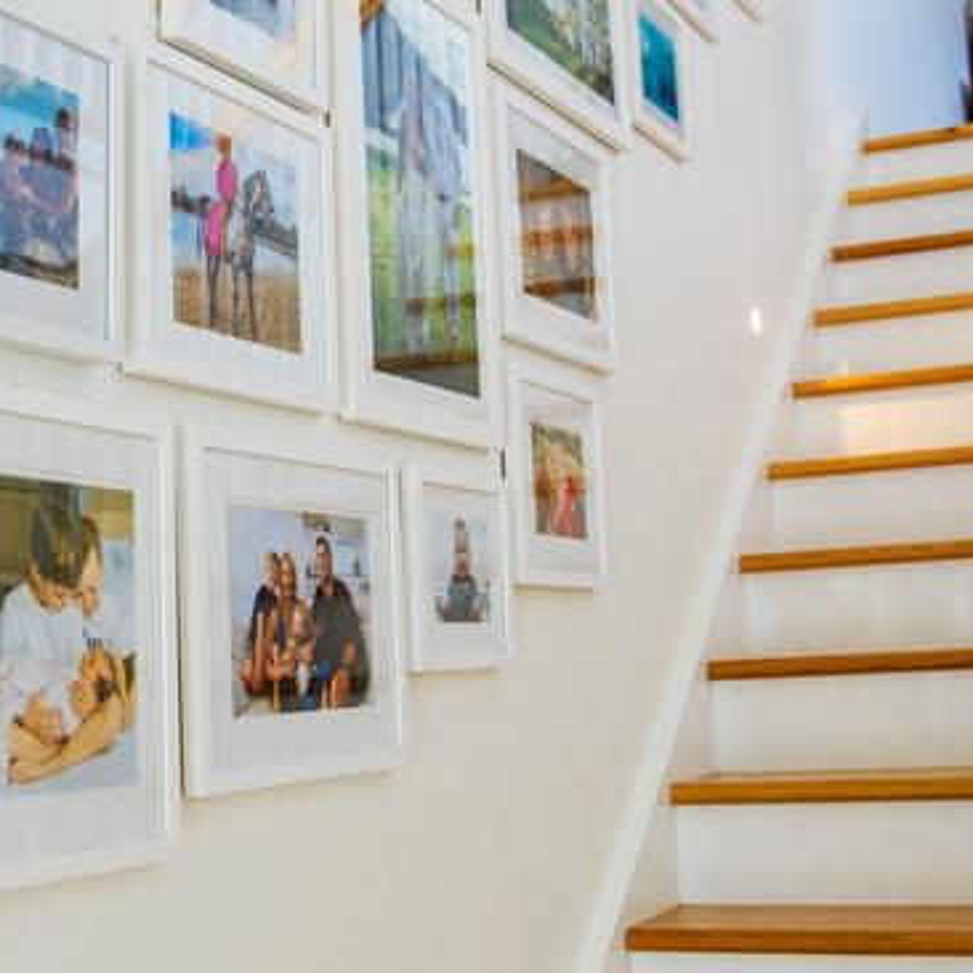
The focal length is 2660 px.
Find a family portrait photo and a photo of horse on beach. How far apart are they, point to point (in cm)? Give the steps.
Family portrait photo: pixel (65, 636), depth ~ 237.8 cm
Photo of horse on beach: pixel (235, 237), depth ~ 268.8 cm
Offset in the image plane ~ 40.6 cm
Depth offset = 268.8 - 237.8 = 31.0 cm
Total distance = sqrt(offset in the image plane**2 + depth offset**2) = sqrt(40.6**2 + 31.0**2) = 51.1 cm
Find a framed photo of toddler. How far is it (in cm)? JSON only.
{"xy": [57, 639], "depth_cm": 236.7}
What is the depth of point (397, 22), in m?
3.114
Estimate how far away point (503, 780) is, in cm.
327.0
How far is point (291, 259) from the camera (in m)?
2.792
